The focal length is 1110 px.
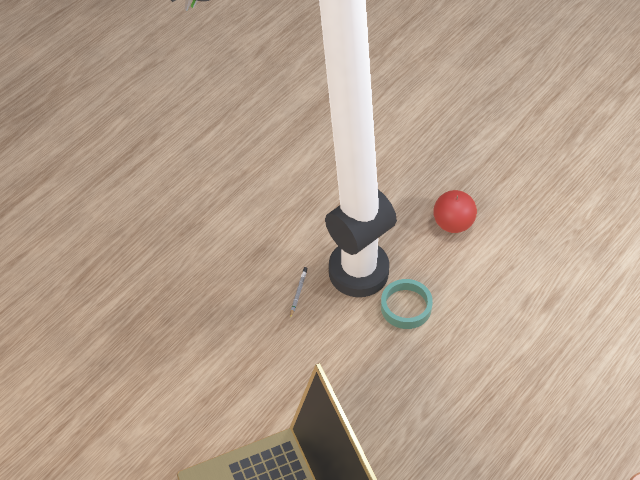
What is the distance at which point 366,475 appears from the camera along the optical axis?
165.1 cm

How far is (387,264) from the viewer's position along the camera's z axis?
2058 mm

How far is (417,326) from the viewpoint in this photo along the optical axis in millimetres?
2016

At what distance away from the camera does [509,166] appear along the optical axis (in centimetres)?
224.0

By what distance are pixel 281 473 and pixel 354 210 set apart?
1.499 feet

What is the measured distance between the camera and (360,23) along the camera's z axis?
5.250ft

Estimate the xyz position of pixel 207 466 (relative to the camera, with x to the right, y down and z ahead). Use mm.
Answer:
(-187, 377, 1848)

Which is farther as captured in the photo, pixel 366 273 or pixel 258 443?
pixel 366 273

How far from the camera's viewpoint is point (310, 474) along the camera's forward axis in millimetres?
1838

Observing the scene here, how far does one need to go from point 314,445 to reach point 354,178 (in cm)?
44.1

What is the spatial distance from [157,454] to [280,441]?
20.9 centimetres

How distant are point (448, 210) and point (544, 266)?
21.1cm

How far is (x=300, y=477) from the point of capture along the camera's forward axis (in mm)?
1834

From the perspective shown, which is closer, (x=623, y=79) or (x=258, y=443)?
(x=258, y=443)

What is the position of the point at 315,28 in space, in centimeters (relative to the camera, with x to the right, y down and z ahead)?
(-1.0, -47.2, 247.7)

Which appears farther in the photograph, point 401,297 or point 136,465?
point 401,297

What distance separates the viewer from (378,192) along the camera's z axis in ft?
6.353

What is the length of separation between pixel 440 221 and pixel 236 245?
15.44 inches

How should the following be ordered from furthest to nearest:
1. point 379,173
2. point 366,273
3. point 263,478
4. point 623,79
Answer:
point 623,79 > point 379,173 > point 366,273 > point 263,478

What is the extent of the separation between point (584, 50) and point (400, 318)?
827 millimetres

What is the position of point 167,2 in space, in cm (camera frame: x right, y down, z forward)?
(-34.8, -54.2, 252.9)

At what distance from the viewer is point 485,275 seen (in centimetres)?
208.4

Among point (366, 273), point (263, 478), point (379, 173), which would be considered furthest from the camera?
point (379, 173)
